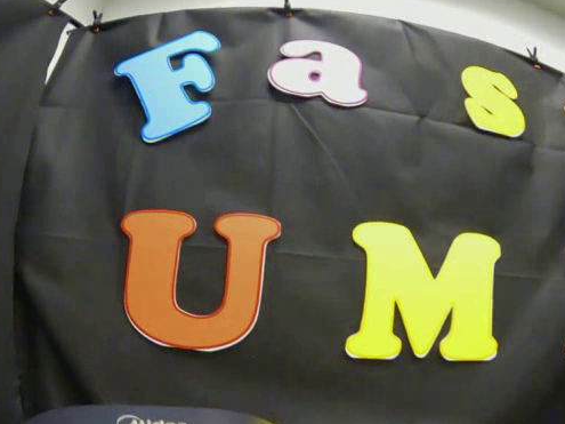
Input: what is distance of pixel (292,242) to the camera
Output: 27.5 in
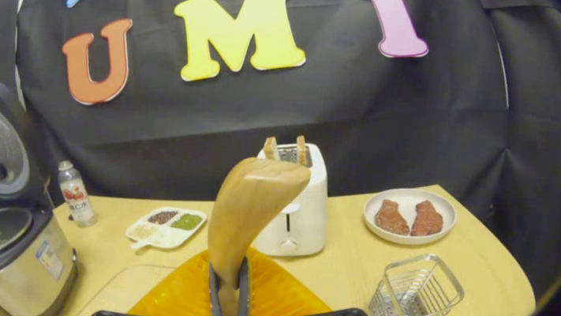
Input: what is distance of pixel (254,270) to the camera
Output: 4.4 in
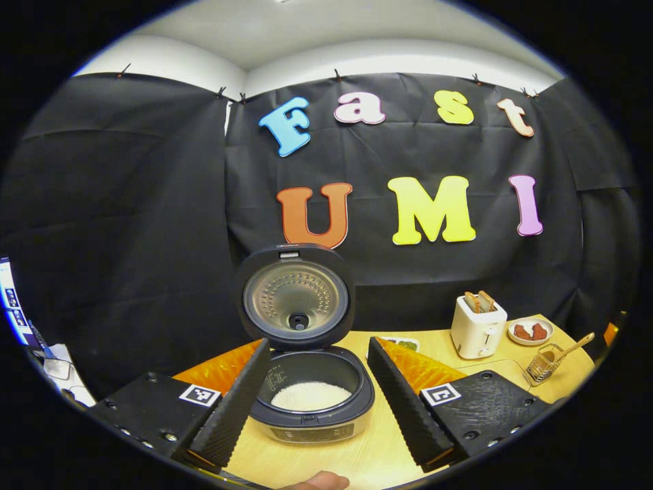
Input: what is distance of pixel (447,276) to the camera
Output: 29.0 in
